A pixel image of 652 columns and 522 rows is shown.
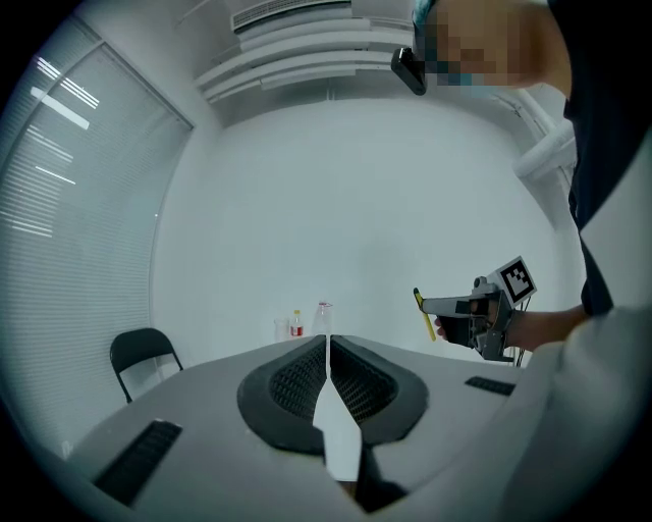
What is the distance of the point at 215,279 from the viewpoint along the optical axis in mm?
880

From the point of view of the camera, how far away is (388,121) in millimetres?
871

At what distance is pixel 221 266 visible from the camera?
2.906ft

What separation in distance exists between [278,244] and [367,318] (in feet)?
2.044

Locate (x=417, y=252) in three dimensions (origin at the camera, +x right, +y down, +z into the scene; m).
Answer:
(0.467, -0.041, 0.731)

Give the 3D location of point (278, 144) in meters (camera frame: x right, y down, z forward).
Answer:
(-0.366, -0.879, 0.973)

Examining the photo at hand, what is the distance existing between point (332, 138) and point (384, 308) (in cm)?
114.0

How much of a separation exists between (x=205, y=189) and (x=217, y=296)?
89.6 centimetres

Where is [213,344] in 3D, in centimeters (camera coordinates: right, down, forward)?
(-77.0, 57.0, 82.6)

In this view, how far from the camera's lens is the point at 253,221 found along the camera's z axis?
2.941 feet

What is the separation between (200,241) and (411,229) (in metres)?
1.398

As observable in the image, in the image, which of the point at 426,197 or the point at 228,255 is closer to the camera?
the point at 426,197

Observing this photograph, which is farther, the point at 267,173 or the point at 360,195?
the point at 267,173

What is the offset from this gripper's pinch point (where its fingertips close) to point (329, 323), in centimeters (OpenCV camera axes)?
(0.5, 27.1, 63.9)

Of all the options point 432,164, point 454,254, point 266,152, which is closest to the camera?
point 454,254

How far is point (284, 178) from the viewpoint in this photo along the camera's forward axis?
0.911 m

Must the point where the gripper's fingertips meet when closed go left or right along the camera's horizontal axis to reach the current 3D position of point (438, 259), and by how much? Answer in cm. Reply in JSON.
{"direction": "right", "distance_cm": 58.0}

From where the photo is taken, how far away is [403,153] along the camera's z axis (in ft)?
2.686

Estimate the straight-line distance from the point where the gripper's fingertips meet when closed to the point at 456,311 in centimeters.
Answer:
21.2

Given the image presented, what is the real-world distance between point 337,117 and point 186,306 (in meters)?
1.841

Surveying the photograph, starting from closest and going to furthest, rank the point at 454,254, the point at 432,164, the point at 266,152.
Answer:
the point at 454,254 → the point at 432,164 → the point at 266,152

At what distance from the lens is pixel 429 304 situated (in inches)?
8.80

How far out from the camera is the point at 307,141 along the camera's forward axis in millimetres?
936

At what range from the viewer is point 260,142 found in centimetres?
100.8

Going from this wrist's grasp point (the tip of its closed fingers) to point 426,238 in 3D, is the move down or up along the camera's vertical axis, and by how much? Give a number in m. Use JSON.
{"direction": "up", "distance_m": 0.172}

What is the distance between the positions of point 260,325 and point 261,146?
1299 millimetres

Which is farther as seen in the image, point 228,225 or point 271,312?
point 228,225
